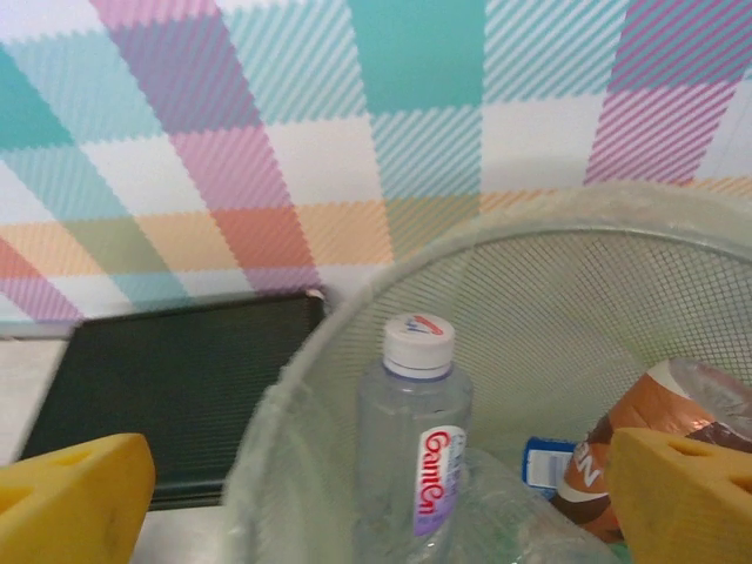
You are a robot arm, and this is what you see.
Prompt: The brown-labelled bottle at (x=649, y=407), left of the hand or right of it? Reply in plain English.
Response: For the brown-labelled bottle at (x=649, y=407), it's right.

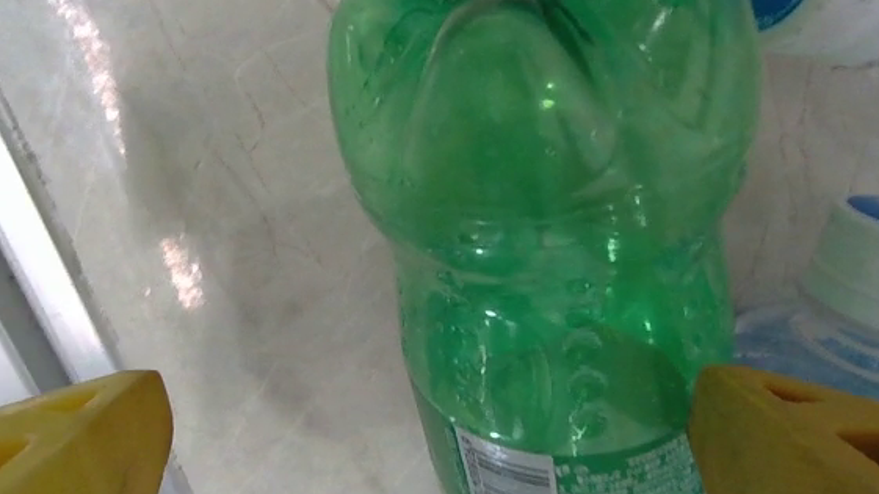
Prompt: The green bottle at (x=552, y=185), left of the hand or right of it? Reply in plain English.
Response: For the green bottle at (x=552, y=185), it's right.

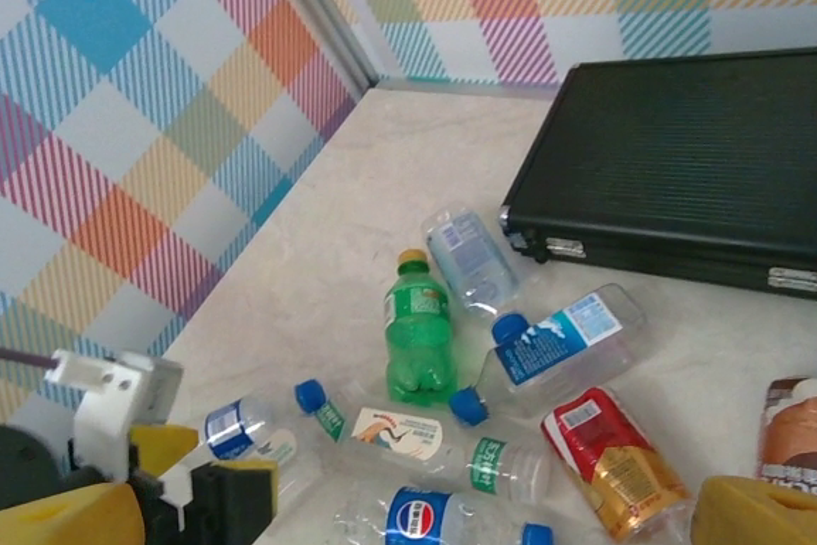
Prompt: The Pepsi bottle at (x=449, y=527), left of the hand or right of it? Reply in plain English.
Response: For the Pepsi bottle at (x=449, y=527), it's right.

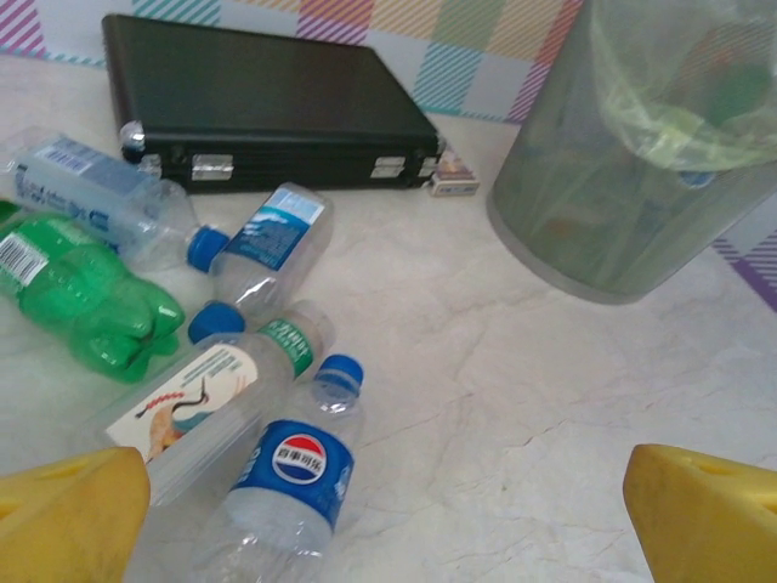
Prompt: The green bottle at (x=84, y=298), left of the hand or right of it? Reply in plain English.
Response: For the green bottle at (x=84, y=298), it's left.

